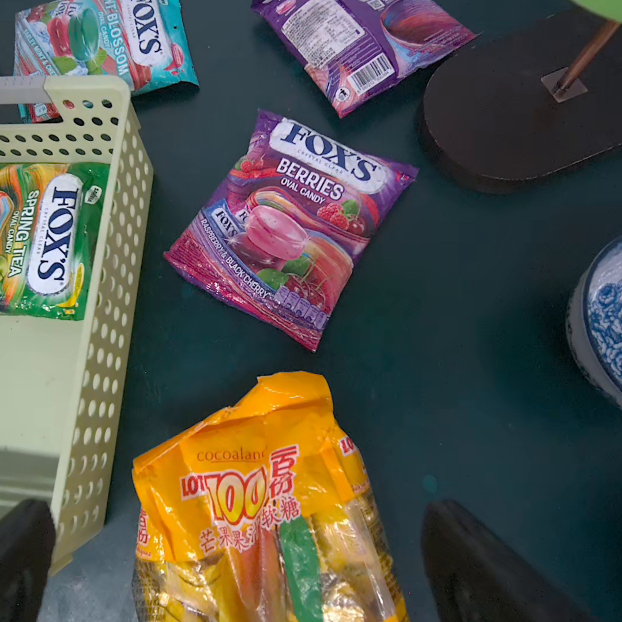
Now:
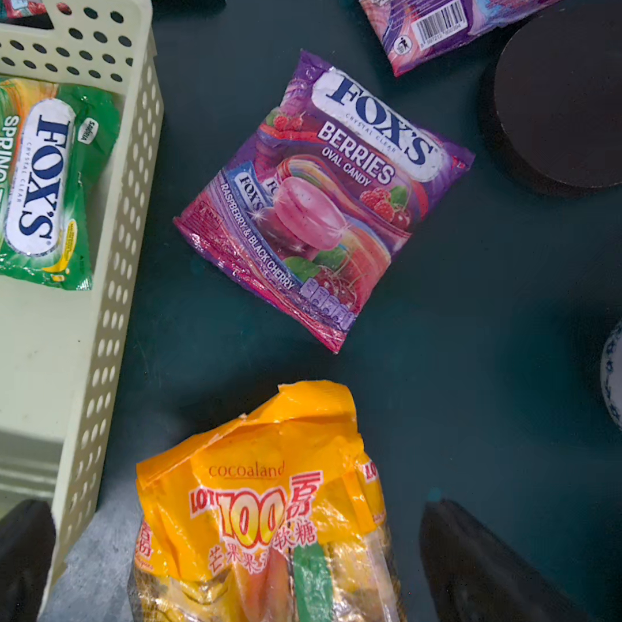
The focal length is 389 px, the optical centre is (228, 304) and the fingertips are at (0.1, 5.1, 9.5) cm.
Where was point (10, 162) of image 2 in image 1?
[32, 225]
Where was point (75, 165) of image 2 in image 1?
[82, 220]
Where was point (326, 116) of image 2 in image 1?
[281, 154]
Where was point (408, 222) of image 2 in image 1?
[363, 229]
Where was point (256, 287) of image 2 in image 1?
[237, 302]
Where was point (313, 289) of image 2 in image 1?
[285, 295]
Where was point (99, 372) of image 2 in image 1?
[99, 378]
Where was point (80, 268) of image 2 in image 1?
[87, 301]
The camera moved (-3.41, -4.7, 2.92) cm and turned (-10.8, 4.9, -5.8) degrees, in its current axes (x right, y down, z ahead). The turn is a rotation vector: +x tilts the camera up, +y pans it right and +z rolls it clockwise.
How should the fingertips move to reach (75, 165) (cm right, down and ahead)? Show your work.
Match in image 1: (82, 220)
Lens distortion: small
With the camera's turn undone = (82, 220) rotated by (10.8, -4.9, 5.8) degrees = (46, 116)
Parallax in y = 116 − 165 = -49 px
Pixels from centre = 116 − 304 = -188 px
Depth = (focal length × move down − pixels from centre × move ahead) / parallax = (389 × (-4.7) − (-188) × 2.92) / (-49) = (-1828.3 − (-548.96)) / (-49) = -1279.34 / (-49) = 26.1 cm
Right of the camera ≈ -10.3 cm
Down from the camera ≈ -8.7 cm
From the fingertips = (right, down, depth) − fingertips = (-10.3, -8.7, 26.1) − (0.1, 5.1, 9.5) = (-10.4, -13.8, 16.6) cm
Would the fingertips close on that exact spot? no
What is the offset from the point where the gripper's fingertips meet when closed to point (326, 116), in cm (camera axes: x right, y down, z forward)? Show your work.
Match in image 1: (281, 154)
Lens distortion: small
With the camera's turn undone = (281, 154) rotated by (10.8, -4.9, 5.8) degrees = (271, 69)
Parallax in x = 271 − 326 = -55 px
Pixels from centre = 271 − 228 = 43 px
Depth = (focal length × move right − pixels from centre × move ahead) / parallax = (389 × (-3.41) − 43 × 2.92) / (-55) = (-1326.49 − 125.56) / (-55) = -1452.05 / (-55) = 26.4 cm
Right of the camera ≈ 6.6 cm
Down from the camera ≈ -12.0 cm
From the fingertips = (right, down, depth) − fingertips = (6.6, -12.0, 26.4) − (0.1, 5.1, 9.5) = (6.5, -17.1, 16.9) cm
Would the fingertips close on that exact spot? no
